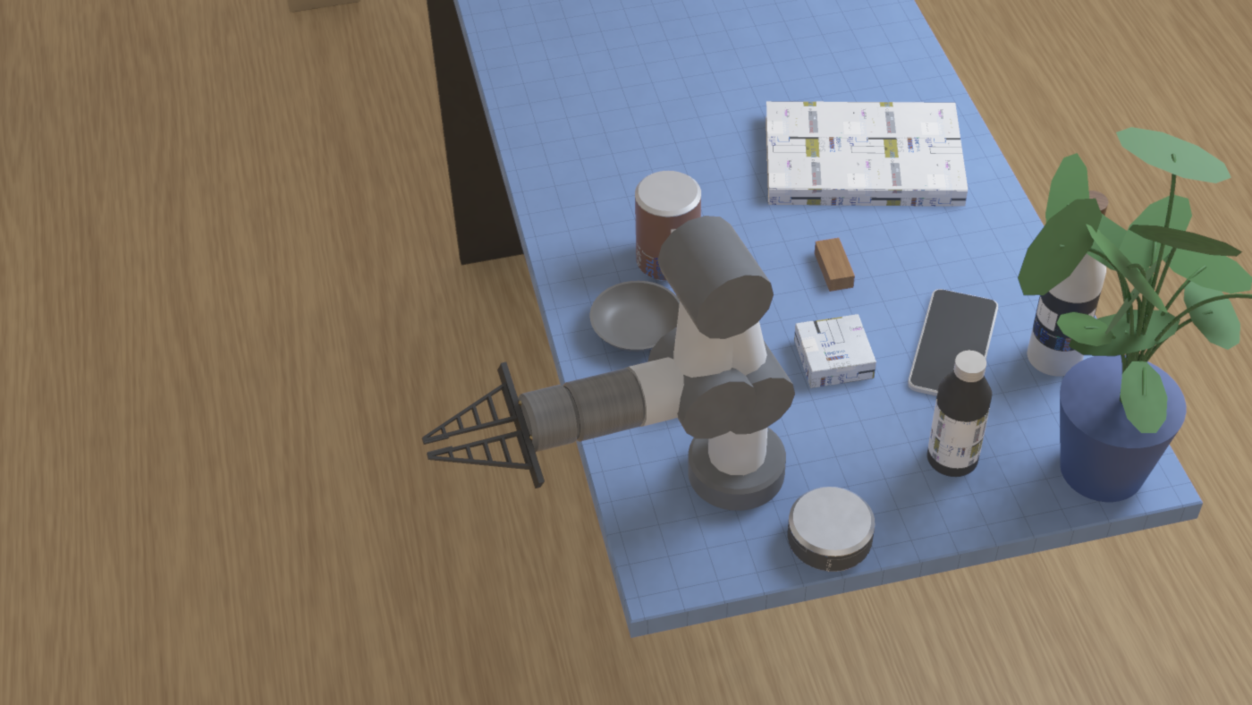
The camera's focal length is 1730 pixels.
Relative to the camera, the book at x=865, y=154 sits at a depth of 2.08 m.
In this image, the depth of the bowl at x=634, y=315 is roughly 1.94 m.
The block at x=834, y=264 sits 1.97 m from the camera.
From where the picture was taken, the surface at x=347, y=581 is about 2.77 m away.
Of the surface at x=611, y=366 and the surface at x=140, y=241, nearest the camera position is the surface at x=611, y=366.
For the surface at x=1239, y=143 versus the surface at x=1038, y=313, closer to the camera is the surface at x=1038, y=313.
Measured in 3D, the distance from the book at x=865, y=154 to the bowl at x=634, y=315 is 0.37 m.
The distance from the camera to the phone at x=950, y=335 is 1.91 m.
